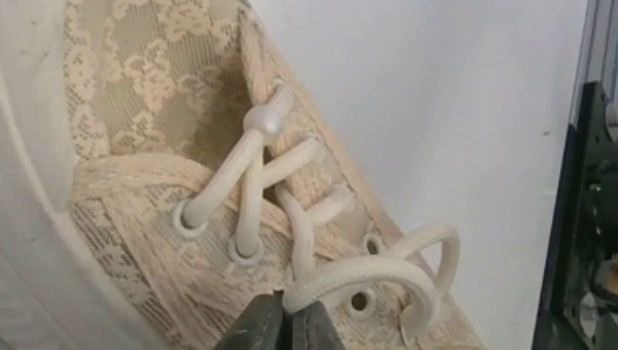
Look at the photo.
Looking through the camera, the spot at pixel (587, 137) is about 500 mm away.
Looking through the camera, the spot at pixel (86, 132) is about 144 mm away.
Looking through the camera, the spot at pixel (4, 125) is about 134 mm away.
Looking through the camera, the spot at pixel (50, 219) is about 138 mm away.
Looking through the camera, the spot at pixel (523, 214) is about 421 mm away.
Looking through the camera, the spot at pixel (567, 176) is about 483 mm away.
